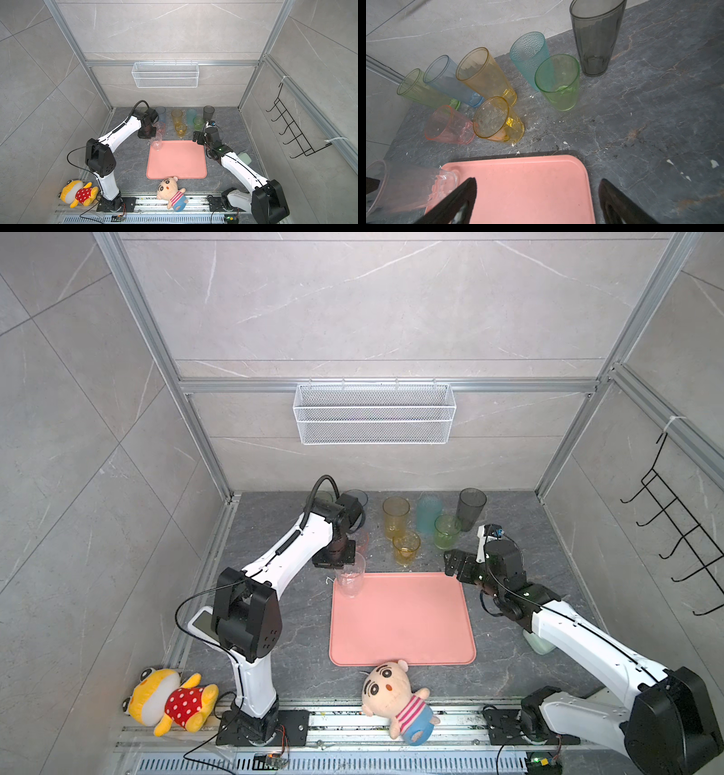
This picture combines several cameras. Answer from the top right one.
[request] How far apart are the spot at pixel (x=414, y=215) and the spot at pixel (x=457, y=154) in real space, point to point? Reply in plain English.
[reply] About 17.1 cm, straight-line.
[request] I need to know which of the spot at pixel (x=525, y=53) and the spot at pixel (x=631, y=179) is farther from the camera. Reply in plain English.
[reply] The spot at pixel (x=525, y=53).
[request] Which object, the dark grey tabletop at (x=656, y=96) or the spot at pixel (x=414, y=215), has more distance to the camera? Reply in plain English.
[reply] The spot at pixel (x=414, y=215) is the more distant one.
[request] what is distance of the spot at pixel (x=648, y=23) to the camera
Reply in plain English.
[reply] It's 30.7 cm away.
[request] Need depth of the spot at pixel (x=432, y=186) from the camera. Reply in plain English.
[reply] Somewhere near 25.2 cm.
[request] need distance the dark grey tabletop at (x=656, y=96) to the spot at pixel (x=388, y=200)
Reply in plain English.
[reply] approx 47.9 cm
